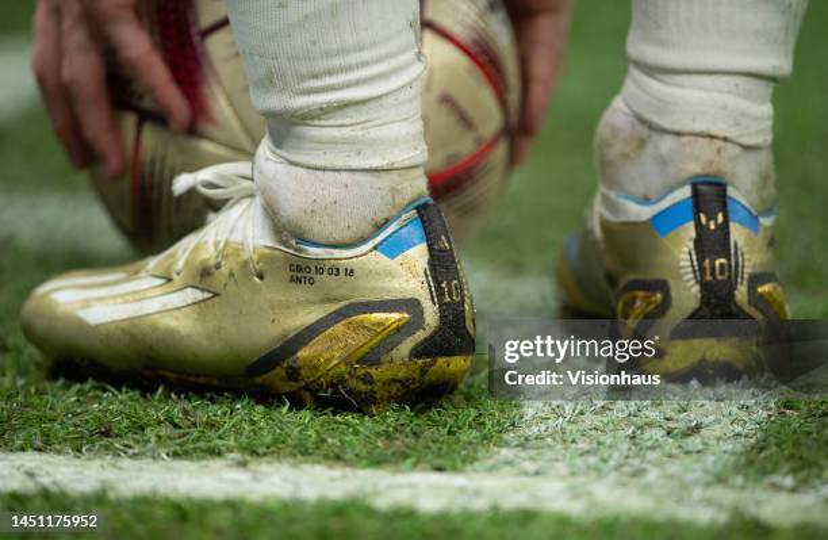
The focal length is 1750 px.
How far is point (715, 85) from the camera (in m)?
1.104
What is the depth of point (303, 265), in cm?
105.6
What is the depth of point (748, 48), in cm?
110.1
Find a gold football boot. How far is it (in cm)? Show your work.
Position in the image: (271, 306)
Opposite edges: (27, 306), (470, 310)
Span in pixels = sqrt((470 - 27)^2 + (310 - 306)^2) = 443 px
Real span: about 27.0 cm
Distance = focal length * real span / span in pixels = 1750 * 27.0 / 443 = 106.7 cm
